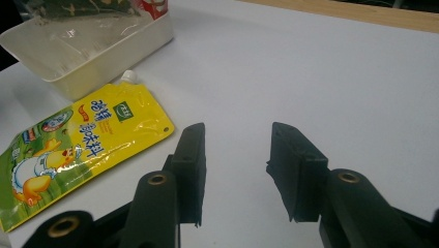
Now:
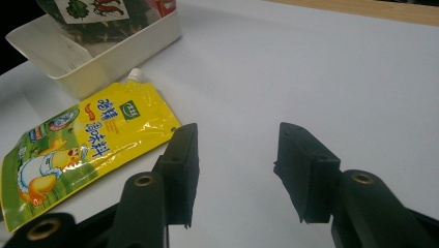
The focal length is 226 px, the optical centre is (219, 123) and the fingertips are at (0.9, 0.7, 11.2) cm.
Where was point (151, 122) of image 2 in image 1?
[145, 122]
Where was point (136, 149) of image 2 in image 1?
[129, 149]
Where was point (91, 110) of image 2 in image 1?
[85, 111]
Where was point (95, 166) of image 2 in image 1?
[89, 166]
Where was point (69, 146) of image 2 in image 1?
[63, 146]
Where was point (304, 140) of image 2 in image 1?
[294, 139]
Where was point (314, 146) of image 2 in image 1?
[303, 145]
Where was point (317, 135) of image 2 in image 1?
[307, 135]
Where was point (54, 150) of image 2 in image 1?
[48, 151]
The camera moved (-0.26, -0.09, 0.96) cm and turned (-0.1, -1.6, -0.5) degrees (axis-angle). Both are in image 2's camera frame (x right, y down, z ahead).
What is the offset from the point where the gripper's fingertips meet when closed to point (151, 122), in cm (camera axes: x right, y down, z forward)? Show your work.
Match in image 1: (145, 122)
Lens distortion: small
With the camera's turn undone = (145, 122) rotated by (0.1, 1.6, 0.5) degrees = (152, 121)
Parallax in x = 152 − 151 = 1 px, too small to triangulate
Depth ≈ 27.4 cm
Right of the camera = (x − centre x) × depth ÷ focal length = (151 − 219) × 27.4 ÷ 226 = -8.2 cm
Down from the camera = (y − centre y) × depth ÷ focal length = (122 − 123) × 27.4 ÷ 226 = -0.1 cm
Offset = (right, down, depth) − fingertips = (-8.2, -0.1, 27.4) − (0.9, 0.7, 11.2) = (-9.1, -0.8, 16.2) cm
If I closed now, would that point be between the fingertips? no
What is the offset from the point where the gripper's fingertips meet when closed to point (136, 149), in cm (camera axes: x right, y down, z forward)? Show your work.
Match in image 1: (129, 149)
Lens distortion: small
With the camera's turn undone = (129, 149) rotated by (0.1, 1.6, 0.5) degrees = (136, 148)
Parallax in y = 148 − 149 = -1 px, too small to triangulate
Depth ≈ 25.1 cm
Right of the camera = (x − centre x) × depth ÷ focal length = (136 − 219) × 25.1 ÷ 226 = -9.2 cm
Down from the camera = (y − centre y) × depth ÷ focal length = (149 − 123) × 25.1 ÷ 226 = 2.9 cm
Offset = (right, down, depth) − fingertips = (-9.2, 2.9, 25.1) − (0.9, 0.7, 11.2) = (-10.1, 2.2, 13.9) cm
If I closed now, would that point be between the fingertips? no
